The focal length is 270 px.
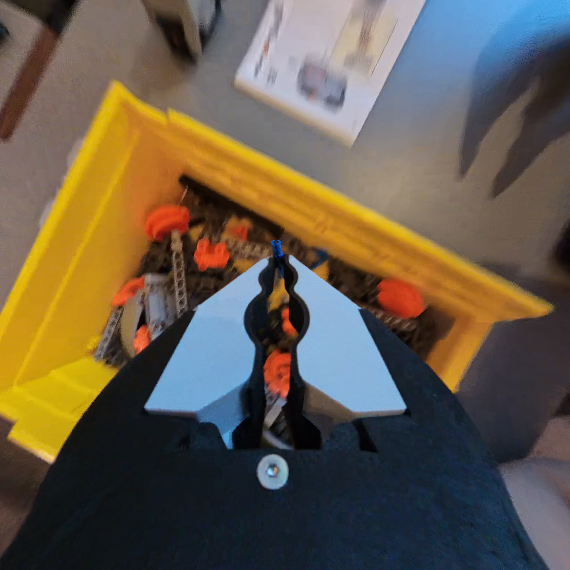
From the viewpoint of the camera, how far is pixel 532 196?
251 mm

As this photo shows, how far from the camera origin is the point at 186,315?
94 mm

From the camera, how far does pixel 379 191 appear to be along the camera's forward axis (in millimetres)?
253

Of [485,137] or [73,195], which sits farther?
[485,137]

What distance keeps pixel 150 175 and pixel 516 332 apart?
34.9cm

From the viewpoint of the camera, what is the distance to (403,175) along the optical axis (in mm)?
252

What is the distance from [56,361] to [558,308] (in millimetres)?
437

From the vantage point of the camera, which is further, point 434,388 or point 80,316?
point 80,316

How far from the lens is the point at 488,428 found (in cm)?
26.0

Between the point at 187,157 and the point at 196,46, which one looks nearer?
the point at 187,157

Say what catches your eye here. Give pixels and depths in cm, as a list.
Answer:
- small blue pin (276,248): 14.7 cm
- yellow bin (77,240): 17.6 cm

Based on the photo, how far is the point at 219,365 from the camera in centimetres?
7.5

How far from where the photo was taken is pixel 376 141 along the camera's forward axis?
0.823 feet

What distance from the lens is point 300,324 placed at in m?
0.101

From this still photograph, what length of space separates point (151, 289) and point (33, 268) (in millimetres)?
79

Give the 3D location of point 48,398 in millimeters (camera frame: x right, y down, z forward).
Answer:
(-167, 80, 188)

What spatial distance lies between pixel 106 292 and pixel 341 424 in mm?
229

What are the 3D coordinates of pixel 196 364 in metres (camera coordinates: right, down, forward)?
(-0.025, 0.023, 0.076)
